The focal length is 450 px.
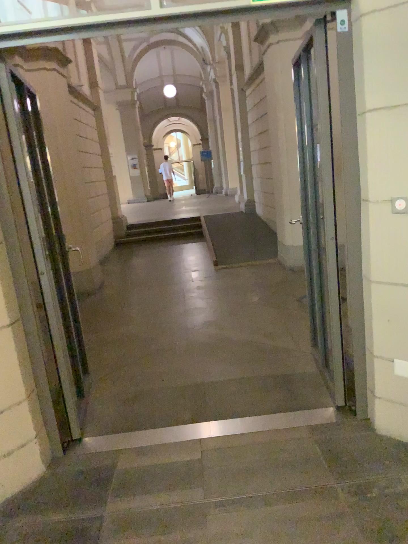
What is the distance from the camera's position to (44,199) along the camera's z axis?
2656 mm

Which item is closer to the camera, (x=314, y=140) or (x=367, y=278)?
(x=367, y=278)

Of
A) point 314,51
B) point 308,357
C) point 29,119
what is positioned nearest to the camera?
point 314,51

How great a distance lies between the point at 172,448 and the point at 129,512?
0.48 meters

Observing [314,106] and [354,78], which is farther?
[314,106]

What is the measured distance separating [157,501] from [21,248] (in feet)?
4.59

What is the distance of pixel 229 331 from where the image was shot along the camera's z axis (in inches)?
162

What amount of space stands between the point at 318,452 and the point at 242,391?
2.59 feet

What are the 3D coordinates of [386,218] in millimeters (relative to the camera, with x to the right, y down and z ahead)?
(847, -240, 2107)

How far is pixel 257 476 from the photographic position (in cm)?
218

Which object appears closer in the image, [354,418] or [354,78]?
[354,78]

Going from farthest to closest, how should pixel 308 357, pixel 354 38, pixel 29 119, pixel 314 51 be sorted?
1. pixel 308 357
2. pixel 29 119
3. pixel 314 51
4. pixel 354 38

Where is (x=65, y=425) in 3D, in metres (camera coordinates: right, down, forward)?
(-0.79, 0.87, 2.56)

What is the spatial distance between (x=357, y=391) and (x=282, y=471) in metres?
0.66

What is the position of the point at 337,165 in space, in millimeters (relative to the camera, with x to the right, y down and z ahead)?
(670, -527, 2281)

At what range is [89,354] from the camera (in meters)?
3.88

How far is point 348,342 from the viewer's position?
8.22 ft

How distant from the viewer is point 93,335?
14.4 feet

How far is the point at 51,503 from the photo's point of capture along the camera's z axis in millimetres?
2148

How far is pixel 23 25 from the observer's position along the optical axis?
2.05 metres

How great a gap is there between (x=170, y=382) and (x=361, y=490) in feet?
5.13

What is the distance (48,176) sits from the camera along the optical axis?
289cm

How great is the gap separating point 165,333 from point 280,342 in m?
1.10
